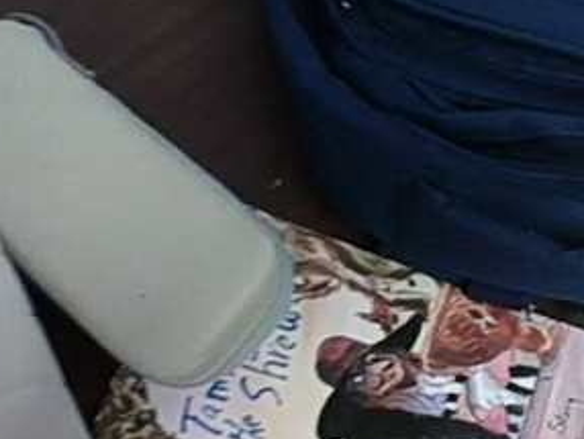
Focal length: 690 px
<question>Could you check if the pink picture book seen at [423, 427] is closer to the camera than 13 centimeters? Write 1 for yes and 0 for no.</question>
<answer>0</answer>
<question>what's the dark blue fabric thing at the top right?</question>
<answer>a bag, likely a backpack</answer>
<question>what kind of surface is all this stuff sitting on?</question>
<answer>It's on a dark brown surface, probably a table.</answer>
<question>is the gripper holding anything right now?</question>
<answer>nothing that can be seen</answer>
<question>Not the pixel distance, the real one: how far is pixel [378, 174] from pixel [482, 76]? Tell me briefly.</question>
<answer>Around 6.2 centimeters.</answer>
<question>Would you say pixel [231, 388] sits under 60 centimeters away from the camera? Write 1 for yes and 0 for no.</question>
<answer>1</answer>
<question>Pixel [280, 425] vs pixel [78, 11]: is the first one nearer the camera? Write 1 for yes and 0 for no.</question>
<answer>1</answer>
